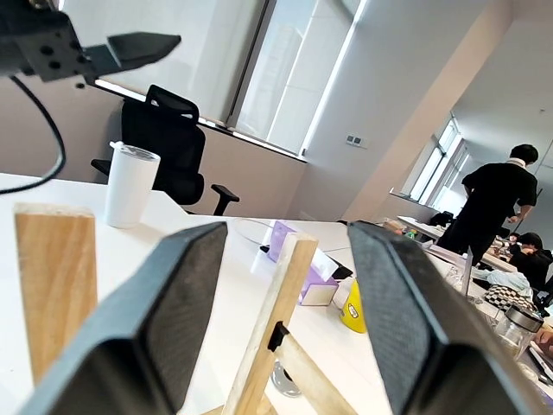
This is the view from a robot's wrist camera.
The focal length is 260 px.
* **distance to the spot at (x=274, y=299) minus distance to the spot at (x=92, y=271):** 6 centimeters
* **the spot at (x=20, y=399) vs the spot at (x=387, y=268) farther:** the spot at (x=20, y=399)
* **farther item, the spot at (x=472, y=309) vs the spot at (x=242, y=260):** the spot at (x=242, y=260)
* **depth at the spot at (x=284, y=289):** 17 centimeters
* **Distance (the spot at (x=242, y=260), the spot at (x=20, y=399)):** 39 centimeters
